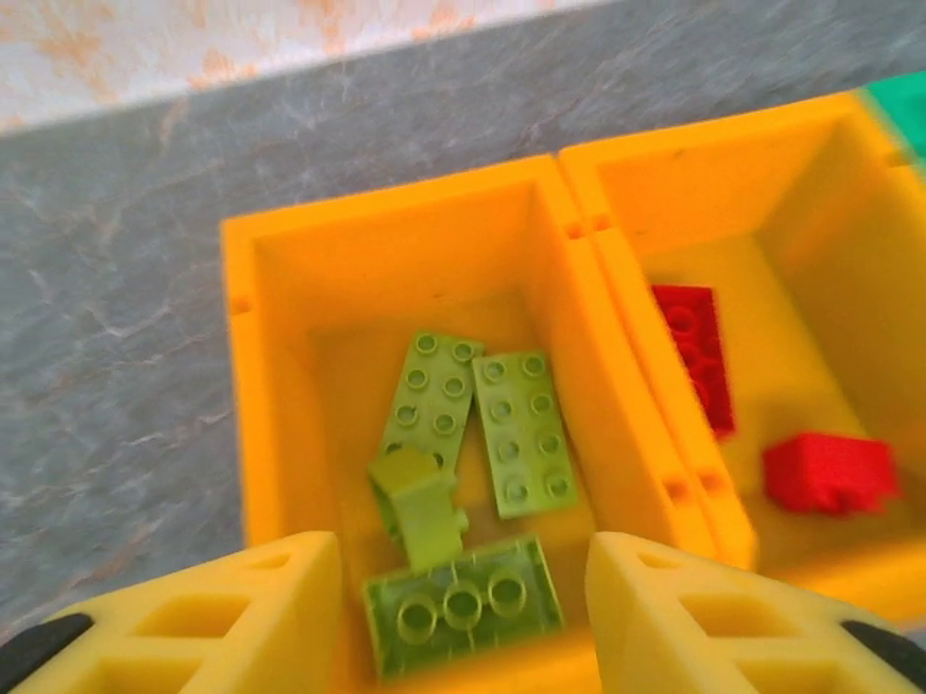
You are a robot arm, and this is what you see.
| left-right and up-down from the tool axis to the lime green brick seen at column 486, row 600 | right 0.008 m, down 0.091 m |
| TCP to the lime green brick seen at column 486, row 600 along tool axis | 0.069 m |
